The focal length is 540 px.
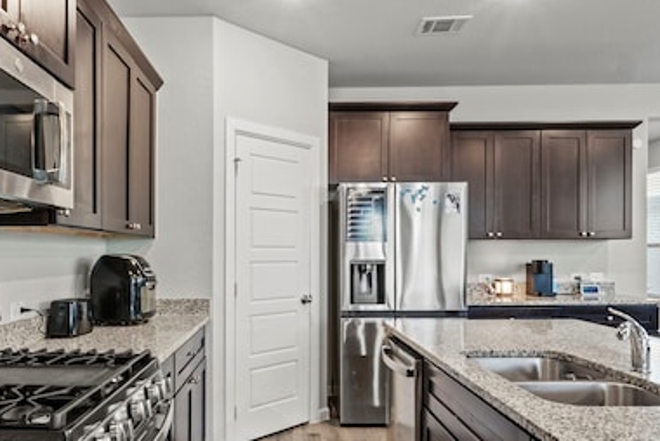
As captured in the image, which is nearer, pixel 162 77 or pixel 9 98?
pixel 9 98

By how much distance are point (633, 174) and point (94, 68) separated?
466 centimetres

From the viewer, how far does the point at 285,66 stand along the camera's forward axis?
13.0ft

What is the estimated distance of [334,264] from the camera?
4.28 metres

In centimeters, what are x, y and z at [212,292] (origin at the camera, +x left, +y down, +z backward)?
(74, 45, -332)

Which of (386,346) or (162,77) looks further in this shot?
(162,77)

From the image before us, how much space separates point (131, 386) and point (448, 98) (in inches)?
171

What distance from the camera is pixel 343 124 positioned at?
452 cm

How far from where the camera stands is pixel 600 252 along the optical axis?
519 centimetres

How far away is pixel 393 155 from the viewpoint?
454 centimetres

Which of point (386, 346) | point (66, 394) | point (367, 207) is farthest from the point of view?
point (367, 207)

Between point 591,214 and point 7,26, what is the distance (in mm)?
4798

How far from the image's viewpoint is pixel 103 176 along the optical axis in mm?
2341

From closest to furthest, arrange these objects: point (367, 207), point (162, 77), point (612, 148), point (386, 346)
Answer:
point (386, 346) < point (162, 77) < point (367, 207) < point (612, 148)

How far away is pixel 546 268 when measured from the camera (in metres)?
4.92

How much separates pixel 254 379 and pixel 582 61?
3.56 metres

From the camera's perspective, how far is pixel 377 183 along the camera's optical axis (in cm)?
436

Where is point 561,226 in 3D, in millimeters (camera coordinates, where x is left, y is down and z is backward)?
(-1993, 61, -4932)

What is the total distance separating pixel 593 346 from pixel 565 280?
3.16 m

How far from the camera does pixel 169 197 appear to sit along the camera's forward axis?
3.39 m

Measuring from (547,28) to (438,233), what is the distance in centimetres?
156

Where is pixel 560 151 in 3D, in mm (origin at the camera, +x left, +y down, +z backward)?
(-1972, -586, -4945)
